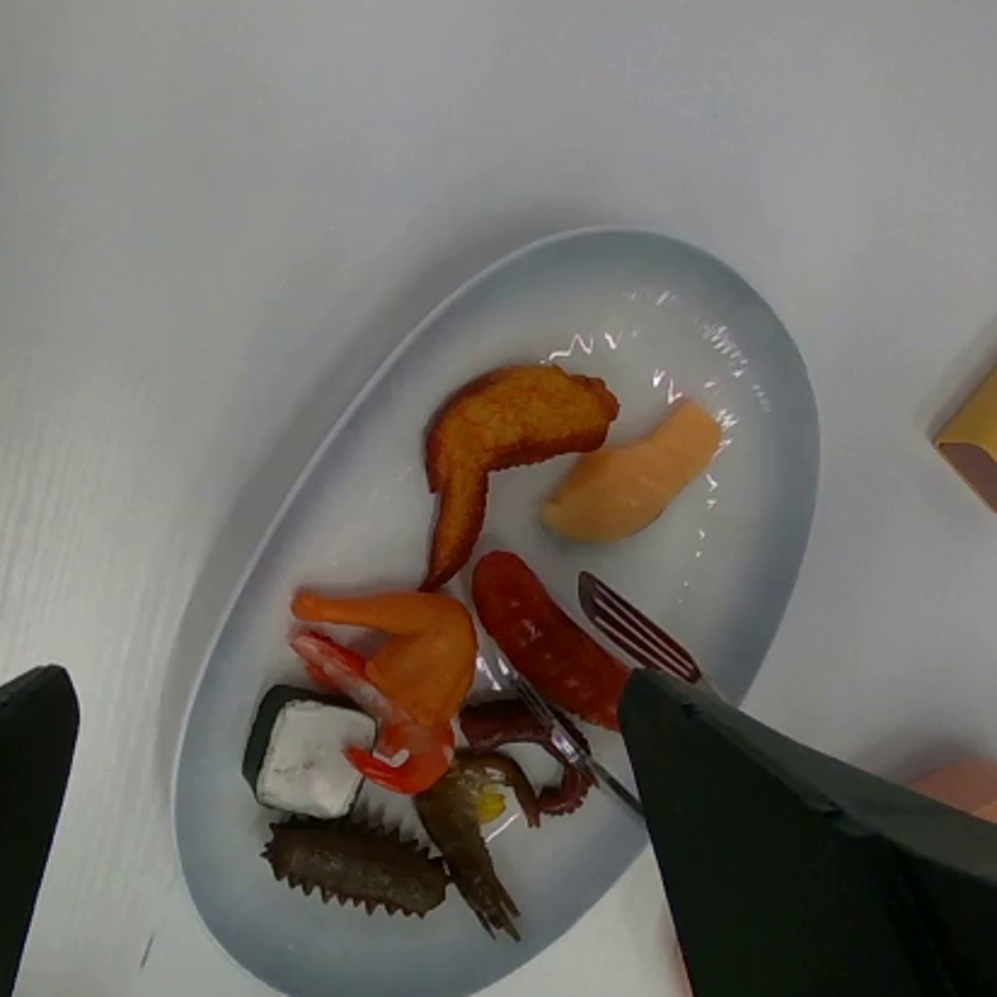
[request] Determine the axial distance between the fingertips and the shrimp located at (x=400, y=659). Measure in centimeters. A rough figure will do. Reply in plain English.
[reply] Only counting the approach direction, the shrimp located at (x=400, y=659) is forward of the fingertip plane by 12 cm.
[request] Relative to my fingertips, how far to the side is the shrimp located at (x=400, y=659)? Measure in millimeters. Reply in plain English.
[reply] In the left-right direction, the shrimp located at (x=400, y=659) is displaced from the claw by 13 mm right.
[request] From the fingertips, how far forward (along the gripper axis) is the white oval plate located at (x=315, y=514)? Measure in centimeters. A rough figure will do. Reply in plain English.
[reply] The forward offset of the white oval plate located at (x=315, y=514) from the gripper's fingertips along the approach axis is 16 cm.
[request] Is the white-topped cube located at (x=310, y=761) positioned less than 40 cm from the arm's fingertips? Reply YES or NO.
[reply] YES
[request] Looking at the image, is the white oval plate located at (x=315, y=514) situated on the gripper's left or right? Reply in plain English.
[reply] Compared with the jaws, the white oval plate located at (x=315, y=514) is off to the left.
